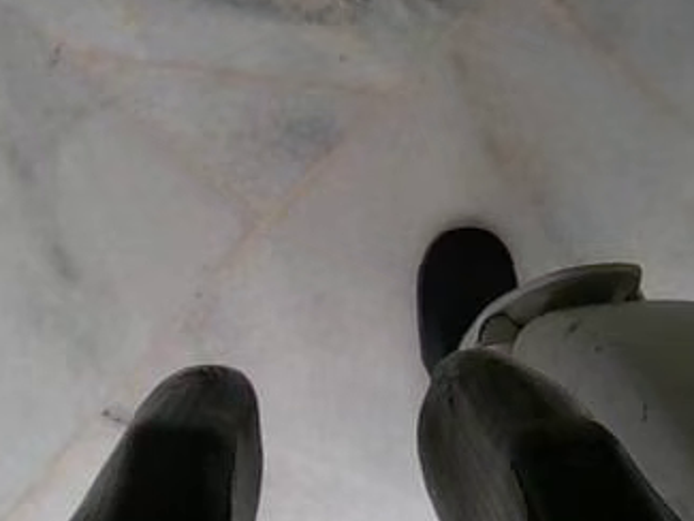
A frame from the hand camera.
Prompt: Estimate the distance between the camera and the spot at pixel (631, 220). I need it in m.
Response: 0.641m

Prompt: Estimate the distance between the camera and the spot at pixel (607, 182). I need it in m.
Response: 0.641m

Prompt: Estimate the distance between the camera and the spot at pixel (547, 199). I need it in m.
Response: 0.642m

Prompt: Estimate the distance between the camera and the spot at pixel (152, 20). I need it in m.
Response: 0.652m

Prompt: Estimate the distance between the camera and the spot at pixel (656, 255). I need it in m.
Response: 0.641m

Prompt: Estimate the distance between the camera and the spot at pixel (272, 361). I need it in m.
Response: 0.653m

